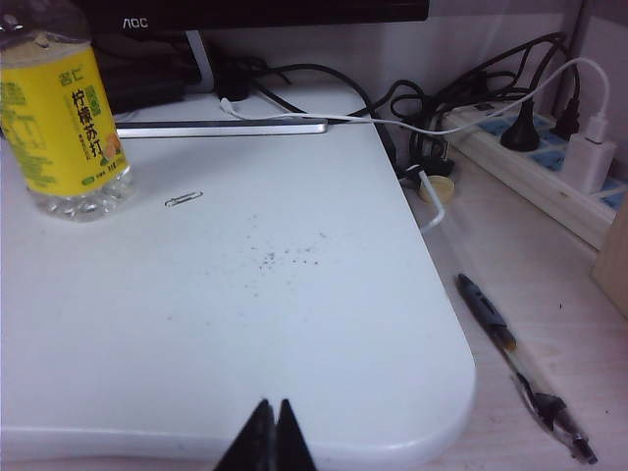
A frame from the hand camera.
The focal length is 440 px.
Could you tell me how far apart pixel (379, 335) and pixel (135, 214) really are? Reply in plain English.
7.8 inches or so.
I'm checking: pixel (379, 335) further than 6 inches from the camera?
yes
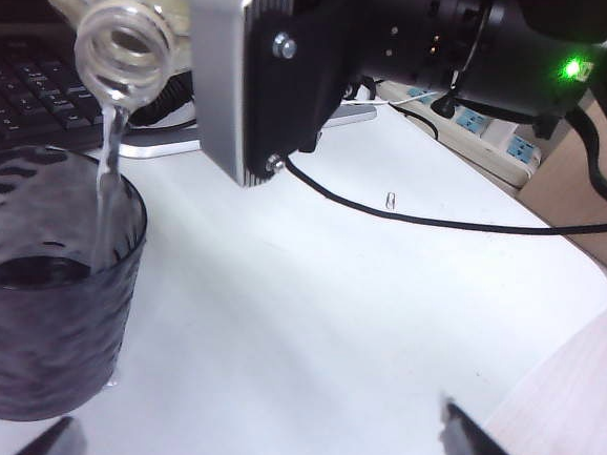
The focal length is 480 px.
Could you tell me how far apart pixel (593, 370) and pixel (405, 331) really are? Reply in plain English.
6.5 inches or so.
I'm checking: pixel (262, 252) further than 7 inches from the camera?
yes
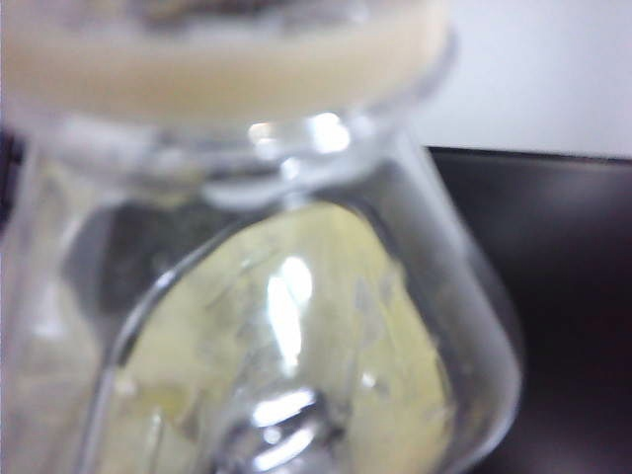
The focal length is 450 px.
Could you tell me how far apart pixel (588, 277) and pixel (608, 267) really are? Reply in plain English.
0.4 inches or so.
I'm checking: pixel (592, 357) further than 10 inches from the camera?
no
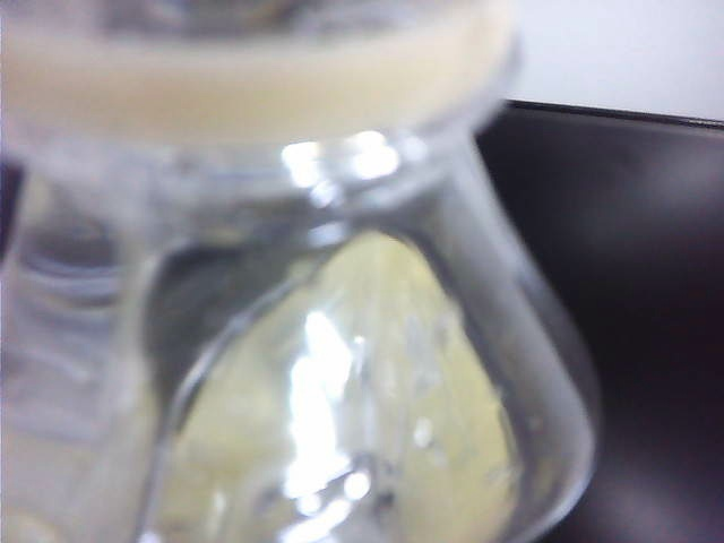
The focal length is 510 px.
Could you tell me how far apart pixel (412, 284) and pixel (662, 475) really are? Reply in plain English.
4.1 inches or so.
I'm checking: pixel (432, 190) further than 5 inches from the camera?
yes
